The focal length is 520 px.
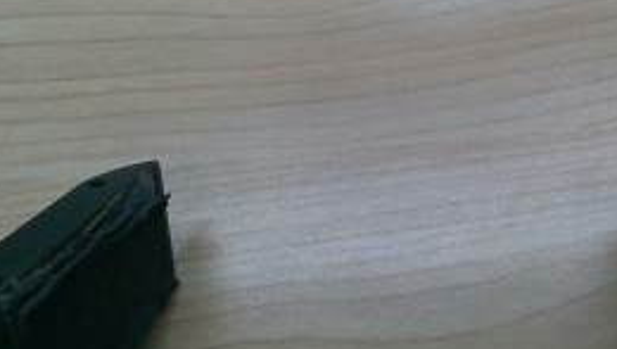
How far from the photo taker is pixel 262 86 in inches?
4.54

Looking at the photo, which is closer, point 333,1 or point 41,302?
point 41,302

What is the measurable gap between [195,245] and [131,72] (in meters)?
0.045

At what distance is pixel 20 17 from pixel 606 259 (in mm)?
141

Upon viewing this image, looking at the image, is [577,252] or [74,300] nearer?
[74,300]

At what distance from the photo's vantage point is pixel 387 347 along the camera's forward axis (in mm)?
89

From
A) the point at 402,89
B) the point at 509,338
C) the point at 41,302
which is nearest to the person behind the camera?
the point at 41,302

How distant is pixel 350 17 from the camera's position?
12.1 cm

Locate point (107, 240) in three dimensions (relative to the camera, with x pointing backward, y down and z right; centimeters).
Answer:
(-7.1, 0.9, -2.6)

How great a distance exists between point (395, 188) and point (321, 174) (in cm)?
1.5

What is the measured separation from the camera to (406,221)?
98mm

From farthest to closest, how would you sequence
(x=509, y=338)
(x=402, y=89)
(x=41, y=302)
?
1. (x=402, y=89)
2. (x=509, y=338)
3. (x=41, y=302)

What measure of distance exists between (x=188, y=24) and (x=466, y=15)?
0.065m

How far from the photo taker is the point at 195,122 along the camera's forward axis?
0.113 m

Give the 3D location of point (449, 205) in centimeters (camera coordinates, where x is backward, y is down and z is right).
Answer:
(-9.8, 0.6, 2.8)

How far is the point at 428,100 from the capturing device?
0.109m

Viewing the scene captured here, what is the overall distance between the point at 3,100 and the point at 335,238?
8.1 centimetres

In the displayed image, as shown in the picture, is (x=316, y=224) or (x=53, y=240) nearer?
(x=53, y=240)

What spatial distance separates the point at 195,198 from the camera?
10.6cm

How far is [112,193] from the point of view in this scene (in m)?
0.076

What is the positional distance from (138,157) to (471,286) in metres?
0.072

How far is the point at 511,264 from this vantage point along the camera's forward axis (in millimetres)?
92

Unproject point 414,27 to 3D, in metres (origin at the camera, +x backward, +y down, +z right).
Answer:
(-0.117, -0.034, 0.025)
